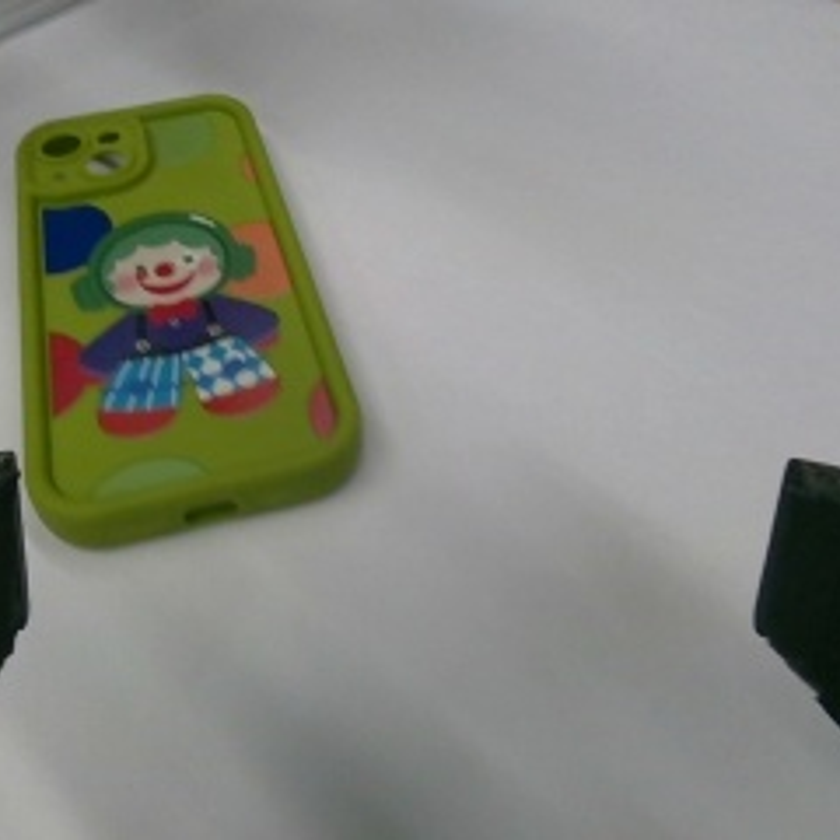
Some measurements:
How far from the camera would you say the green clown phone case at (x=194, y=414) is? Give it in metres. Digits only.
0.174
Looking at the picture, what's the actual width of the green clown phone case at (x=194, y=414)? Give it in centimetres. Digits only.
7.2
